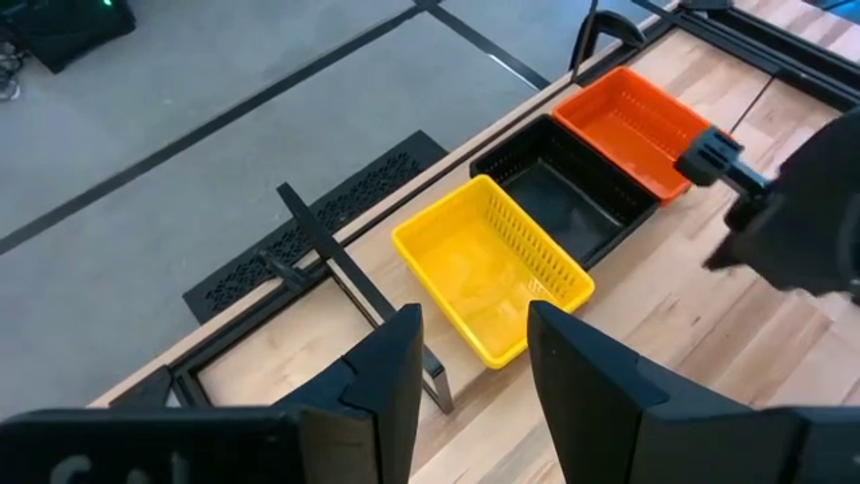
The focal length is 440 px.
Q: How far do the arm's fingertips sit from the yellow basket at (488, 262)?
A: 34.9 centimetres
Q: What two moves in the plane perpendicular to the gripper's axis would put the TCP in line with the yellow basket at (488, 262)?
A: 4.5 centimetres to the right and 11.7 centimetres down
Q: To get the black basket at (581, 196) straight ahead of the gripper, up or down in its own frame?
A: down
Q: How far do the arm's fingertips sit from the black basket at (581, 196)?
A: 41.8 centimetres
